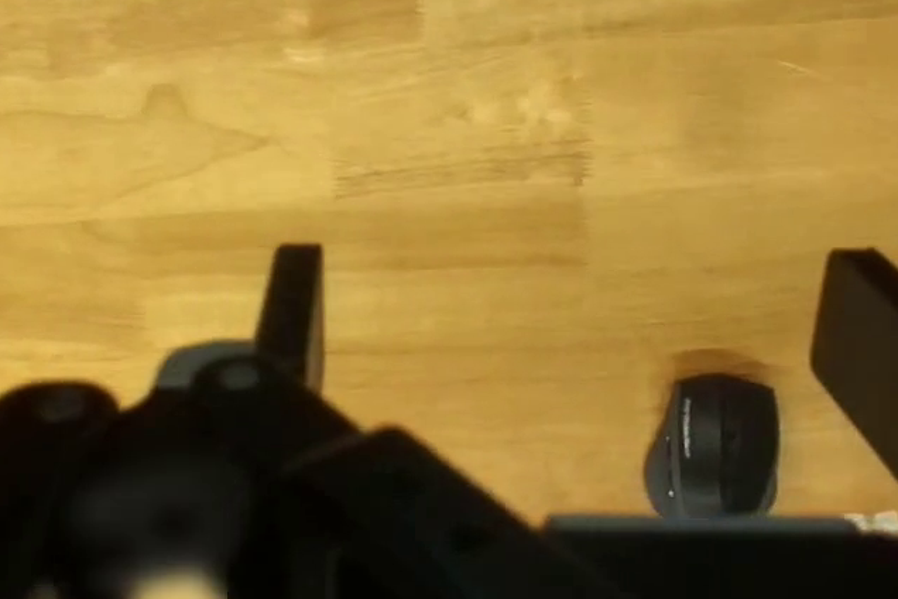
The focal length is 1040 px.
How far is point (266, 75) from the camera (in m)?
0.542
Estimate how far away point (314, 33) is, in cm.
53.6
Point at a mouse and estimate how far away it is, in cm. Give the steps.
Position in the image: (713, 442)
Edge pixels: (650, 445), (778, 445)
Apparent size = 778 - 650 = 128 px
Real size ≈ 6.8 cm
Depth = focal length × real size / apparent size = 1040 × 6.8 / 128 = 55.2 cm
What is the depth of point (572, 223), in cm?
55.4
